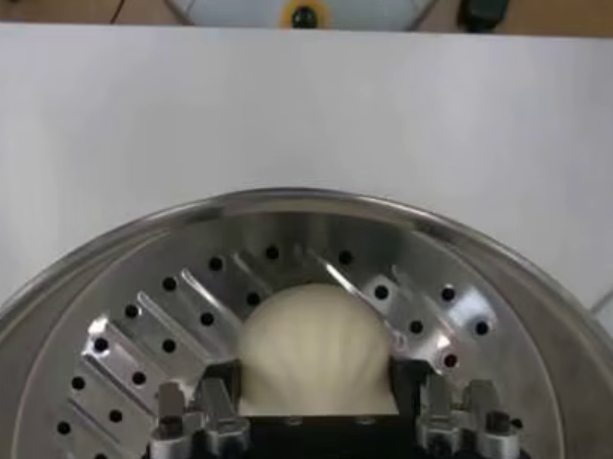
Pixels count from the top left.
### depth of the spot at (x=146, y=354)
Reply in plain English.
The range from the camera to the spot at (x=146, y=354) is 9.4 inches.

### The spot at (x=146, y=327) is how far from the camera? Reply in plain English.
The spot at (x=146, y=327) has a depth from the camera of 9.4 inches.

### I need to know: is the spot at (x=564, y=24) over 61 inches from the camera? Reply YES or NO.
NO

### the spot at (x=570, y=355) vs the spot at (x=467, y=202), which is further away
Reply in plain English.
Comparing how far the spot at (x=570, y=355) and the spot at (x=467, y=202) are from the camera, the farther is the spot at (x=467, y=202).

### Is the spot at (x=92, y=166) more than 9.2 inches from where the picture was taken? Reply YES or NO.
YES

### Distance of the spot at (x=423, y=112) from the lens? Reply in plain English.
The spot at (x=423, y=112) is at a depth of 15.3 inches.

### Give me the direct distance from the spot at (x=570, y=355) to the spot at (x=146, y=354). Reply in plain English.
Measured point to point, the spot at (x=570, y=355) and the spot at (x=146, y=354) are 7.7 inches apart.

